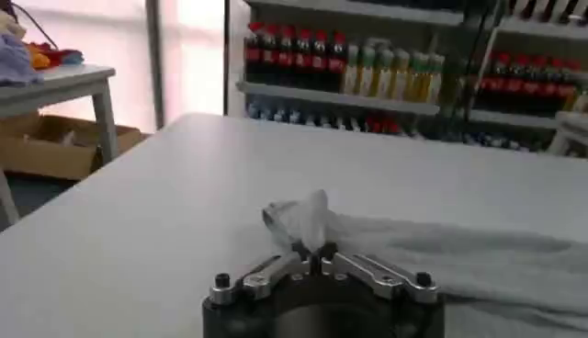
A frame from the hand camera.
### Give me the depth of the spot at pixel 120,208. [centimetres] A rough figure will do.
30 centimetres

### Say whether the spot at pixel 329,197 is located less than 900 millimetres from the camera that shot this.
Yes

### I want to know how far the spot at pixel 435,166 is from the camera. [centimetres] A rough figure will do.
48 centimetres

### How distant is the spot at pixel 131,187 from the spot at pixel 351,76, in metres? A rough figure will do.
1.13 metres

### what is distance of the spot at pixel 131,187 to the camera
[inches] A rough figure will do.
13 inches

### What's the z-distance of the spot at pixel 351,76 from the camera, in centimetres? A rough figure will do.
129 centimetres

